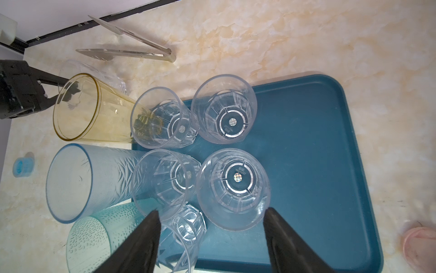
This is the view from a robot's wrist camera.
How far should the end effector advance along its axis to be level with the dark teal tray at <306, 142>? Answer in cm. It's 13.9 cm.
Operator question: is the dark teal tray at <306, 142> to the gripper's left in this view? no
